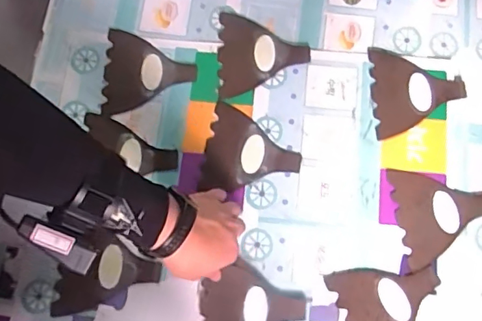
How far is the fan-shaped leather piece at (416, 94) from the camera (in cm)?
63.7
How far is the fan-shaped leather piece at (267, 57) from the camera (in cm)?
65.3
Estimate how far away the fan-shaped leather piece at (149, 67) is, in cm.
65.3
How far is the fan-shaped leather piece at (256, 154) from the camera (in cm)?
63.5
